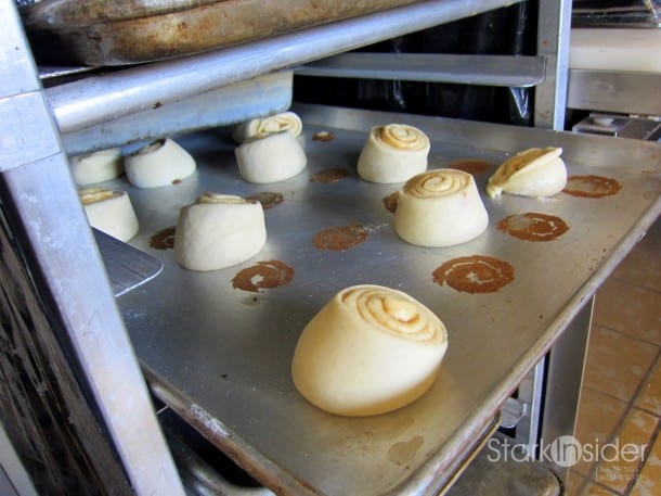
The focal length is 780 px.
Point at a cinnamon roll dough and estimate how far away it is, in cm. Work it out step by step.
Pixel: (368, 352)
Edges: (293, 378), (443, 326)
Span in the image = sqrt((443 - 293)^2 + (378 - 326)^2) = 159 px
Actual span: about 9.0 cm
Depth = focal length * actual span / span in the image = 780 * 9.0 / 159 = 44.2 cm
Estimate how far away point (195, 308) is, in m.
0.54
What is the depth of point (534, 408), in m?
0.63
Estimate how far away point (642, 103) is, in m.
0.65
